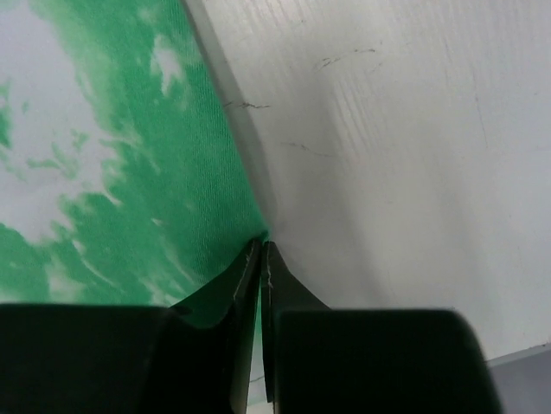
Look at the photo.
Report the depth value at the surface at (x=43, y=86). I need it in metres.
Approximately 0.125 metres
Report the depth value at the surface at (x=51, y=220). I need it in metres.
Approximately 0.147 metres
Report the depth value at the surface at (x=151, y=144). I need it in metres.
Approximately 0.130 metres
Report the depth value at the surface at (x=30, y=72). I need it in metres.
Approximately 0.123 metres
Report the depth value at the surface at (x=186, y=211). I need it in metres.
Approximately 0.140 metres
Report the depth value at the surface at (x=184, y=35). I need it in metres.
Approximately 0.116 metres
